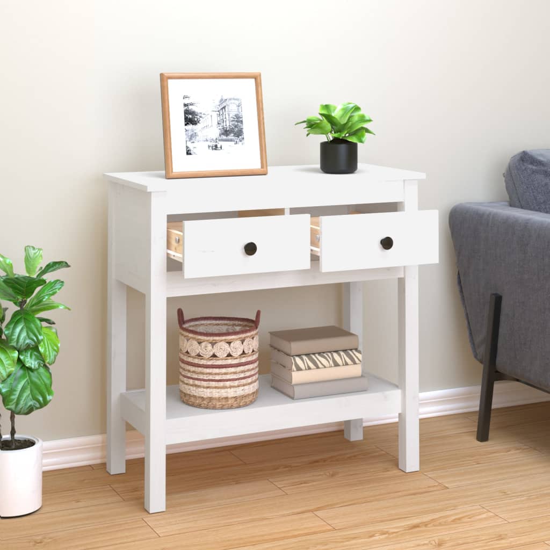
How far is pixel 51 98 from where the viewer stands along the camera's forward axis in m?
2.12

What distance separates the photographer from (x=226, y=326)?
220 centimetres

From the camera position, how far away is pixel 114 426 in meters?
2.18

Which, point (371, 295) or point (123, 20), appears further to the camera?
point (371, 295)

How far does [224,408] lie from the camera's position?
205 centimetres

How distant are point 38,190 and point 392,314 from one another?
43.0 inches

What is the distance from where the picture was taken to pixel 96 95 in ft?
7.11

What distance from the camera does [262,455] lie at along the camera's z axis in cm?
235

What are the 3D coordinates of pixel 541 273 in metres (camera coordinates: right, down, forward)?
(0.67, 0.00, 2.21)

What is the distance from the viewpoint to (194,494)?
208 centimetres

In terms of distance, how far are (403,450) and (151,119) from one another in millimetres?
1059

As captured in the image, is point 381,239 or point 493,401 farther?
point 493,401

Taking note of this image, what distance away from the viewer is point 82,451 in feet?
7.43

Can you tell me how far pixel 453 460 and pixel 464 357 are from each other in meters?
0.49

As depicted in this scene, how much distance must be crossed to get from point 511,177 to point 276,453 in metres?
1.01

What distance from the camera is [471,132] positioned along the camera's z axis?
263 centimetres

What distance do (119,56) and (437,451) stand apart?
1327 millimetres

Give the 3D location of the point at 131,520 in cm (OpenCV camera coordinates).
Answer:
(-32, 54, 193)

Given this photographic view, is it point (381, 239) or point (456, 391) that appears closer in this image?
point (381, 239)

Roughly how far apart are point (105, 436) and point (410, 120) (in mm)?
1232

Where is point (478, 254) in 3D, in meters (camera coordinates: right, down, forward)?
(0.57, -0.06, 2.46)
